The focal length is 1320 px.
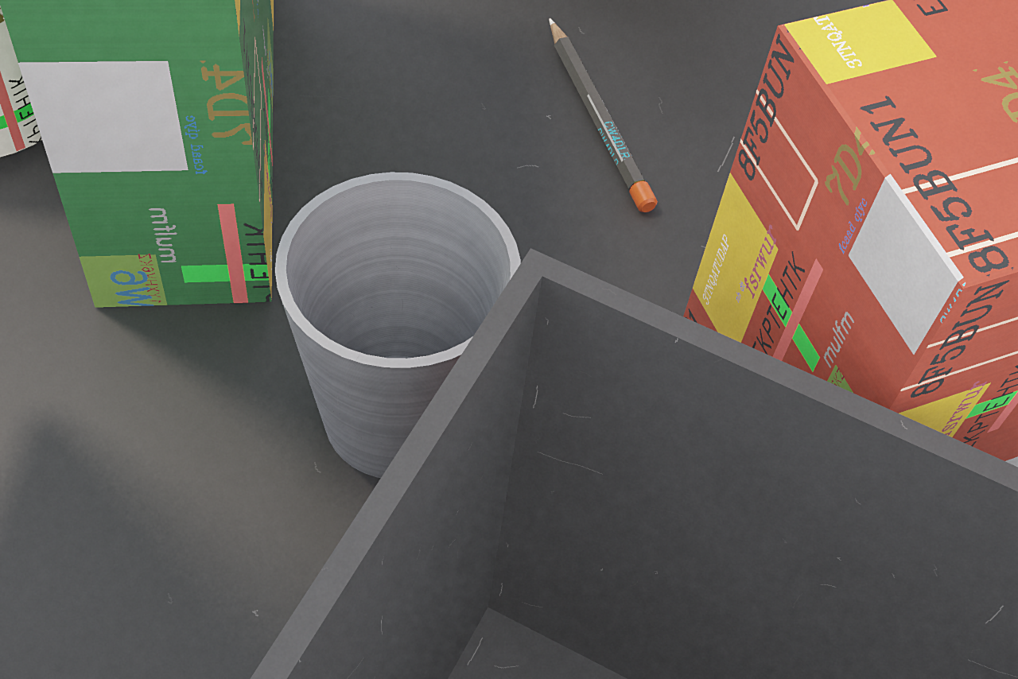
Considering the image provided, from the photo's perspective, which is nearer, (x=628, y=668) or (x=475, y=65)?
(x=628, y=668)

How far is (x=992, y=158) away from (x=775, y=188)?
4.8 cm

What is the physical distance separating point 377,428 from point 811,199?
6.53 inches

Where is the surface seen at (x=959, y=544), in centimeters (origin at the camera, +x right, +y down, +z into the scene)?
(8.9, 4.1, 26.2)

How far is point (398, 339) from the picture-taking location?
17.28 inches

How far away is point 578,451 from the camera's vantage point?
0.30 m

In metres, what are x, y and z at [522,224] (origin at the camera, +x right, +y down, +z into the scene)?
(0.005, -0.042, 0.486)

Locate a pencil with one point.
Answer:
(604, 122)

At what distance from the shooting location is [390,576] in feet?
0.82

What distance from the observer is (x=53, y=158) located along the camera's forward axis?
0.39 m

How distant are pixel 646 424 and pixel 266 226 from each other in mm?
201

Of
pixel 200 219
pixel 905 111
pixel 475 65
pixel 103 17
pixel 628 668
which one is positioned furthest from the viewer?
pixel 475 65

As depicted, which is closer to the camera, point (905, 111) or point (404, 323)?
point (905, 111)

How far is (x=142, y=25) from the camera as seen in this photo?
1.147ft

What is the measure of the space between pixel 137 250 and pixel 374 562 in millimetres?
227

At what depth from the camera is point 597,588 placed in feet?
1.16

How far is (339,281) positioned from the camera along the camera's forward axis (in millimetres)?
407

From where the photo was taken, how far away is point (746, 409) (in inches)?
10.30
